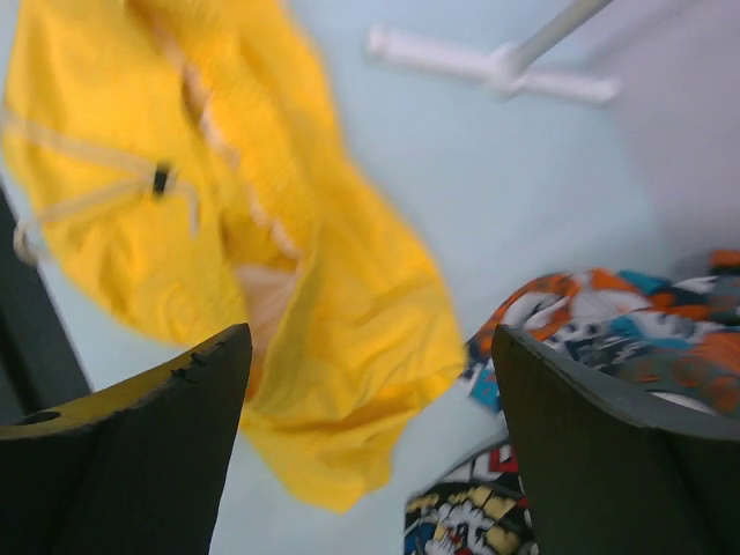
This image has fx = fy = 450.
I need to move sideways to line up with the pale drawstring, and the move is 6.4 in to the left.
Projected onto the approach axis, the distance from the fingertips to the pale drawstring comes to 7.4 in.
